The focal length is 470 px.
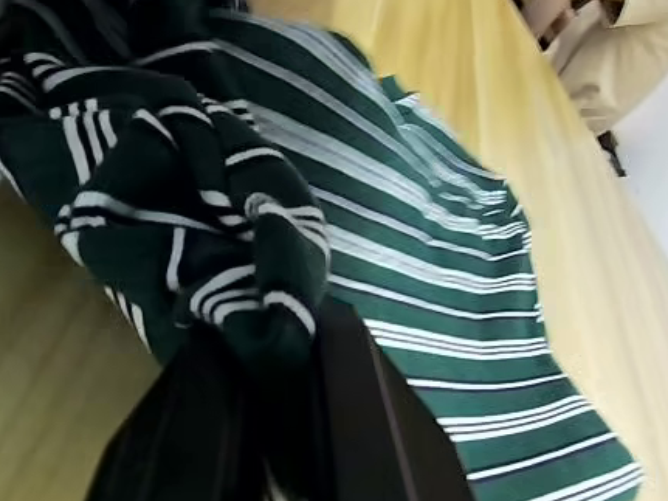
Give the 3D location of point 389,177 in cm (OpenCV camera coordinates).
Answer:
(2.5, -3.3, 21.9)

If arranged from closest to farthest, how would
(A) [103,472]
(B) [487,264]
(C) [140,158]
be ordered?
(A) [103,472], (C) [140,158], (B) [487,264]

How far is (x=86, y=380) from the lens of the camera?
0.358 ft

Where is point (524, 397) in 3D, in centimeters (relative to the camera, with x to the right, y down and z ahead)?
(9.1, 7.1, 23.9)

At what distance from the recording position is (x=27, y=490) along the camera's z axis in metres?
0.093

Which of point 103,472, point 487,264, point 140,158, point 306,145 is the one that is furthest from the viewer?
point 487,264

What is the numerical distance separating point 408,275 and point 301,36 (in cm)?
11.0

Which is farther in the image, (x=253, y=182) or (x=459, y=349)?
(x=459, y=349)

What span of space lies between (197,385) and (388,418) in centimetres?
2.6

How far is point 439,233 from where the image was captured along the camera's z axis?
0.248 metres

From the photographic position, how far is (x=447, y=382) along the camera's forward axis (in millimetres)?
202

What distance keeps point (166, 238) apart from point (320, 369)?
4.0cm

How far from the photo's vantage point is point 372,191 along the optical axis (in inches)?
8.09

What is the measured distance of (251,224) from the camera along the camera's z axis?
8.5cm

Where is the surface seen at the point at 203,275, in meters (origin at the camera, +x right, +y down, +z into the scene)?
(-0.023, 0.004, 0.079)

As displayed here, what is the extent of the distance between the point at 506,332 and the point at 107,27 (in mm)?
225

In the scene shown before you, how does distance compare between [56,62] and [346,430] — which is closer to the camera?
[346,430]

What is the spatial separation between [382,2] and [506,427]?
313 millimetres

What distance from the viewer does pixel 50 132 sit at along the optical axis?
94 millimetres

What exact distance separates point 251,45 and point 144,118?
92 mm

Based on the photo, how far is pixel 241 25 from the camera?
16.9cm

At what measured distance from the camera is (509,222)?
0.326 meters

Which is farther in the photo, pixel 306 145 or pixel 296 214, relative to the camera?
pixel 306 145
